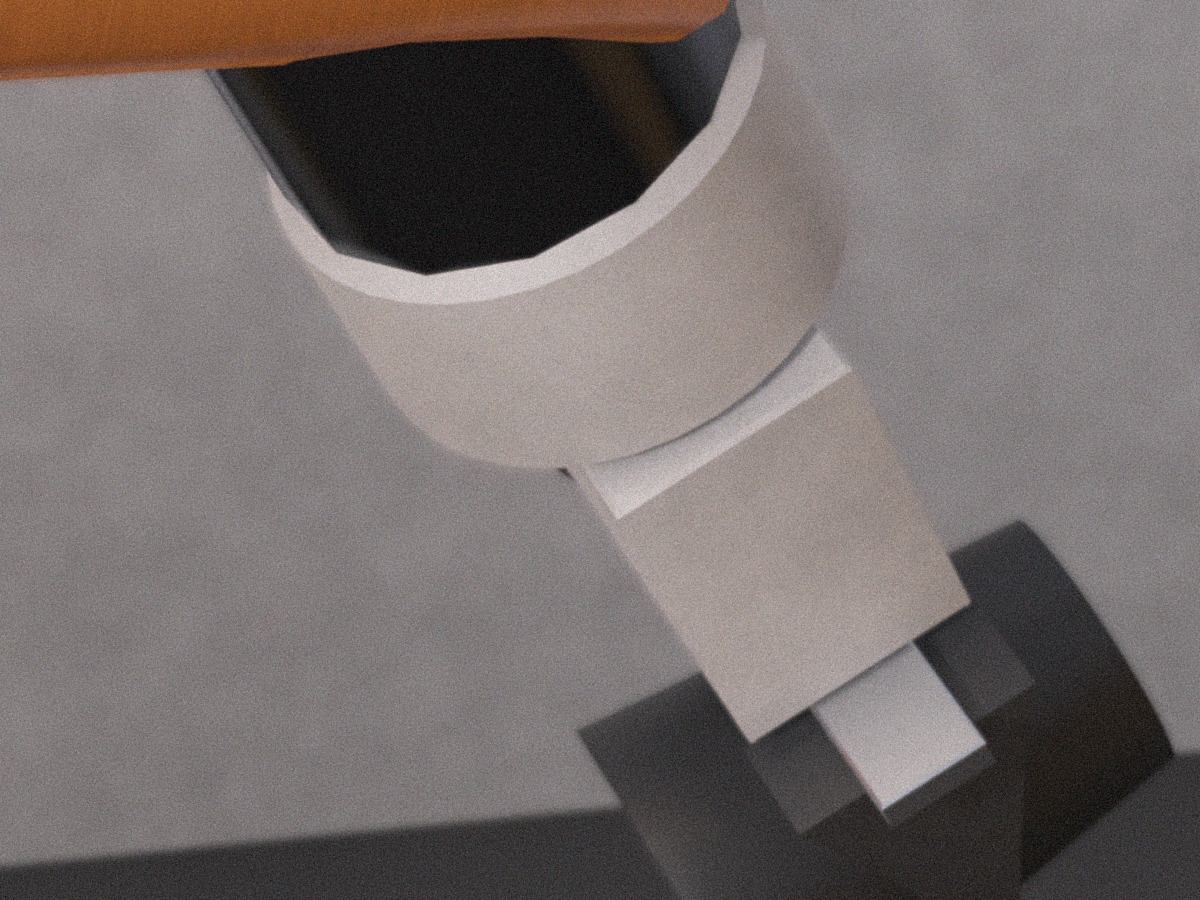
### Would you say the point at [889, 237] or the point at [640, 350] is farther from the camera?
The point at [889, 237].

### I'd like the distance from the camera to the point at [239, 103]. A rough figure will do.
549 mm.

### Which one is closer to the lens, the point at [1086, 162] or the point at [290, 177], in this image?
The point at [290, 177].

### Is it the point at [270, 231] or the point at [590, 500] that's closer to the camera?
The point at [590, 500].

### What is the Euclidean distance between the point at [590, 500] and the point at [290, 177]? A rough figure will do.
109 mm.

